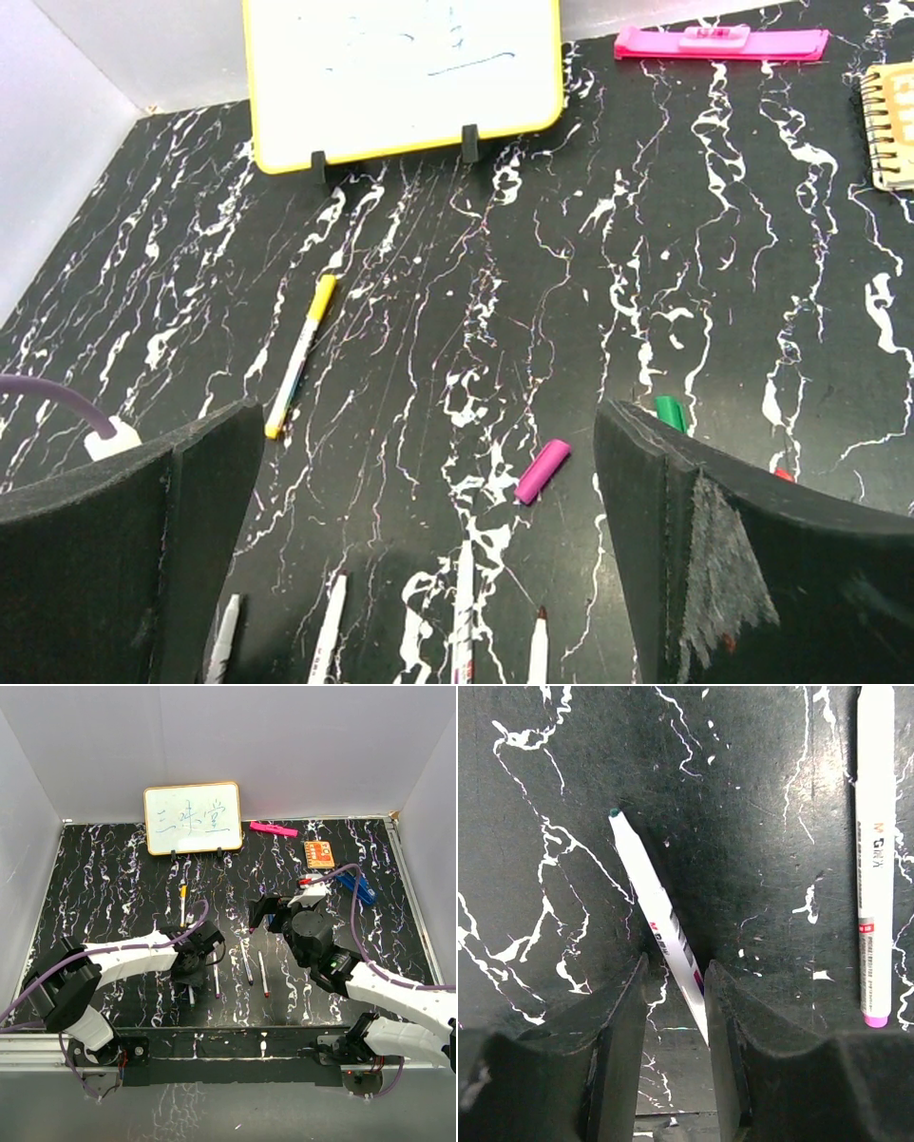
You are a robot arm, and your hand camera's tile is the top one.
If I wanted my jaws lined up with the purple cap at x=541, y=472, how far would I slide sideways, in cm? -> 5.8 centimeters to the right
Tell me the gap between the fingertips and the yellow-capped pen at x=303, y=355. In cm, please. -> Around 30.8 centimeters
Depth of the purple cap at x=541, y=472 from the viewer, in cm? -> Around 32.4 centimeters
